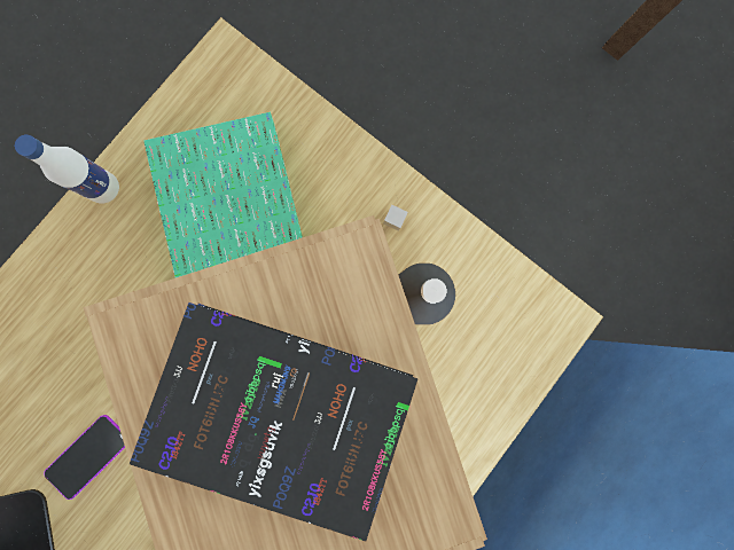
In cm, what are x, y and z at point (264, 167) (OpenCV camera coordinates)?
(-18.1, -18.9, 91.1)

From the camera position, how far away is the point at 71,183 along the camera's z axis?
2.677ft

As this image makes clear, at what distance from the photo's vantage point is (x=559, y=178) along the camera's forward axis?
172.9 centimetres

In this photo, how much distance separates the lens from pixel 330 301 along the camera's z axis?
42.0 centimetres

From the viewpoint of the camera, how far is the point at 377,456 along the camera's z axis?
1.263 feet

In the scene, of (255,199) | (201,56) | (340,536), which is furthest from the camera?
(201,56)

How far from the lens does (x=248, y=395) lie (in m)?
0.384

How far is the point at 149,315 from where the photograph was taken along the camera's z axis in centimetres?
41.2

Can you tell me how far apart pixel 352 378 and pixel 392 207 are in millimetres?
586

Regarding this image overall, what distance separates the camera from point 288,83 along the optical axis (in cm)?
98.0

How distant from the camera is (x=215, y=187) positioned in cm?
90.4

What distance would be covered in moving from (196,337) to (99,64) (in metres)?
1.666

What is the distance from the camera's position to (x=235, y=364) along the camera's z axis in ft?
1.264

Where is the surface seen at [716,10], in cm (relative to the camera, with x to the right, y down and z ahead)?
(122.2, -92.5, 180.9)

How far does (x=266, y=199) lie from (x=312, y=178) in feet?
0.354

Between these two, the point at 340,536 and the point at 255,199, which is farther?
the point at 255,199

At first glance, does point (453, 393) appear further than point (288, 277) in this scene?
Yes

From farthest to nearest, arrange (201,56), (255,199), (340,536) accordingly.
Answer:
(201,56) → (255,199) → (340,536)

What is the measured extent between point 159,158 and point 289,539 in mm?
713

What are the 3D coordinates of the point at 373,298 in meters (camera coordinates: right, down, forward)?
(0.005, 0.019, 0.422)

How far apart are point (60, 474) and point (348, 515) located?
2.451ft

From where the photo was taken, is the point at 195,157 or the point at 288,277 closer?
the point at 288,277

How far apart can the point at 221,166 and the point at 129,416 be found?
0.590 metres
